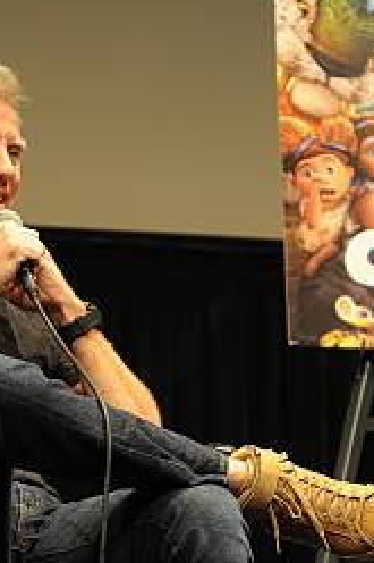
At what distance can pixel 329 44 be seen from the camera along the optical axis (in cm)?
302

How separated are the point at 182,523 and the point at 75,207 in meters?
2.12

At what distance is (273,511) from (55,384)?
355 millimetres

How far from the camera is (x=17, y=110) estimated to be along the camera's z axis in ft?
8.46

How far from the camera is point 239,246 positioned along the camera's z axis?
4130 mm

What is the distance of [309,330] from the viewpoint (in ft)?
9.56

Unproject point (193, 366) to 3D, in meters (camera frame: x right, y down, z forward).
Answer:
(0.02, 0.22, 4.08)

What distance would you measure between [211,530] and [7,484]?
0.27 metres

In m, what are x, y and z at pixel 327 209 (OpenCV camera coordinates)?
(0.26, -0.13, 2.95)

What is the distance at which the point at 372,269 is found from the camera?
9.73ft

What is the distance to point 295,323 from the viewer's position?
2.91 m

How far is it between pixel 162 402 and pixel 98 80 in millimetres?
829

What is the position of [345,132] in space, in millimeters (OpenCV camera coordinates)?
(292, -272, 2996)

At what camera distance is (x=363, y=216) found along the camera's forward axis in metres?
2.97

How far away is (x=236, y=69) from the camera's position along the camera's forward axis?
13.8ft

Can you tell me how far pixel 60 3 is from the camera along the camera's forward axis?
410cm

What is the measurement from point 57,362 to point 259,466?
1.67 ft
